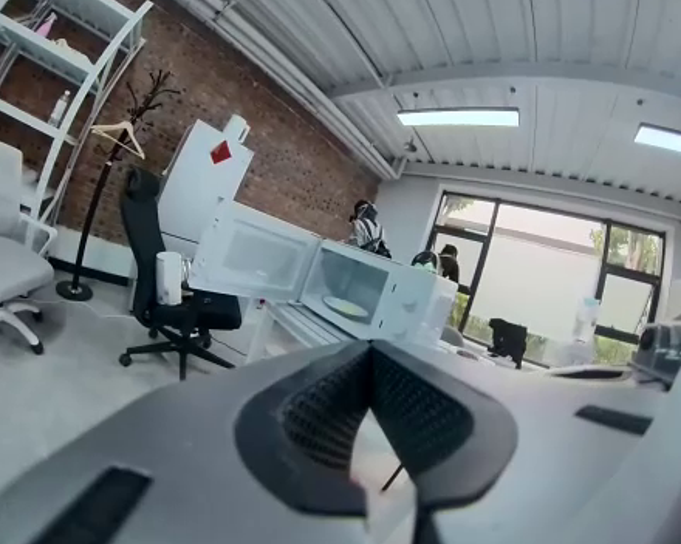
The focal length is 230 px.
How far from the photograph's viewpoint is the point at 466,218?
3.124 m

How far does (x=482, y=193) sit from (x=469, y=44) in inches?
87.82

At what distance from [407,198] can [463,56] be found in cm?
233.5

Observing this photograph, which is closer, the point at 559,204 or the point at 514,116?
the point at 514,116

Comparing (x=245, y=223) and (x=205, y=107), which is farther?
(x=205, y=107)

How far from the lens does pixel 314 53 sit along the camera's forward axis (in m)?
1.795

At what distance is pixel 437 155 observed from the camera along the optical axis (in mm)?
2954

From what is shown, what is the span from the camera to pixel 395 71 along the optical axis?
1.709 metres

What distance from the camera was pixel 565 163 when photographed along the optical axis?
5.934 ft

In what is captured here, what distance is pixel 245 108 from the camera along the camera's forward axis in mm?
1934

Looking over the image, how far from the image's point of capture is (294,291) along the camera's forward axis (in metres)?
0.756

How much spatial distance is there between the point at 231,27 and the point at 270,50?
16.26 inches

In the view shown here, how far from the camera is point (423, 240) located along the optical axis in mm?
3306

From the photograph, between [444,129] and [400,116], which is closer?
[400,116]

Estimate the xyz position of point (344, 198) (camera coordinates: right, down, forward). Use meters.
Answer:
(0.046, -1.079, 3.320)

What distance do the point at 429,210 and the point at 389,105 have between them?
166.2 cm

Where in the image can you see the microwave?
(373, 288)

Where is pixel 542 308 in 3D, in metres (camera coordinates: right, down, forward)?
(2.647, 0.598, 2.500)
